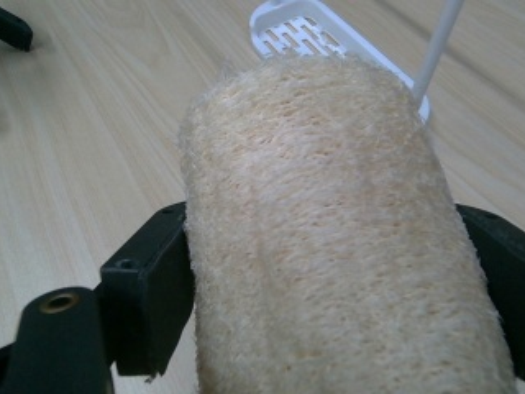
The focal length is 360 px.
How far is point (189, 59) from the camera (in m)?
0.277
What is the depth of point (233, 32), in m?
0.294
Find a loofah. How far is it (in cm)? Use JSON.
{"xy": [327, 238], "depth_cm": 6.1}
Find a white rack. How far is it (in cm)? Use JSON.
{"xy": [302, 28], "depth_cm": 29.0}
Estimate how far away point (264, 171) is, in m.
0.067
